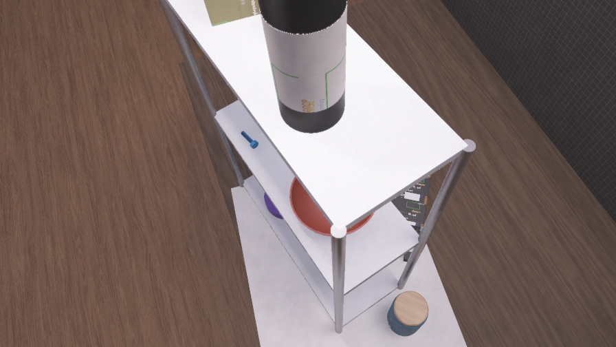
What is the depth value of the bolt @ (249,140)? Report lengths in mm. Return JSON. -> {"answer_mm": 850}
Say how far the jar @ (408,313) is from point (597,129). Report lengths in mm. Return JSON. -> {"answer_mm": 601}
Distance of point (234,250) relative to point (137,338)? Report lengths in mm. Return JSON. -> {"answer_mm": 513}
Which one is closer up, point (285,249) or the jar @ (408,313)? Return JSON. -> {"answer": "jar @ (408,313)"}
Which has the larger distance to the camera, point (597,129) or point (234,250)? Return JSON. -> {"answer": "point (234,250)"}
